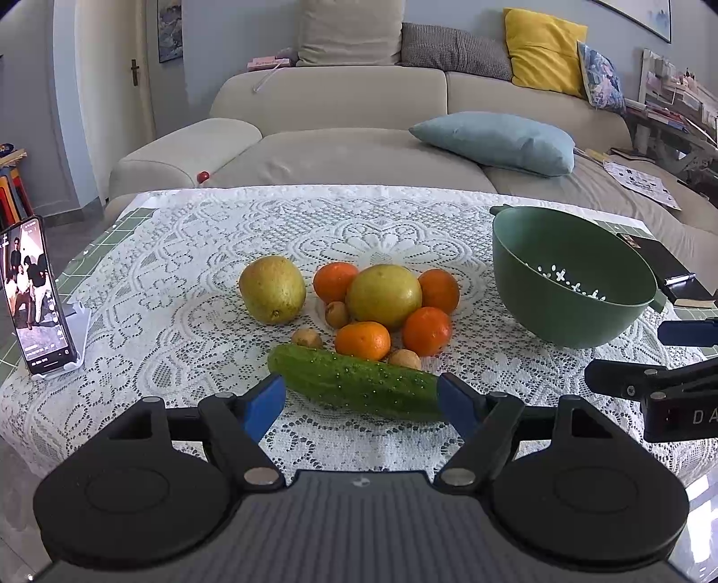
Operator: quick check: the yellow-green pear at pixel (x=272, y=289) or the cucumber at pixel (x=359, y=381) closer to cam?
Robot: The cucumber
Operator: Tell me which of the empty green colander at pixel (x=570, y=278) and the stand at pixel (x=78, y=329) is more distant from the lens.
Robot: The empty green colander
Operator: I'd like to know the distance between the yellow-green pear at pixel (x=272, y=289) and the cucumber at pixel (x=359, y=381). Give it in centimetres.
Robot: Approx. 11.6 cm
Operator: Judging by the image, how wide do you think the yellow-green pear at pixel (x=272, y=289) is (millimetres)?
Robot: Approx. 59 mm
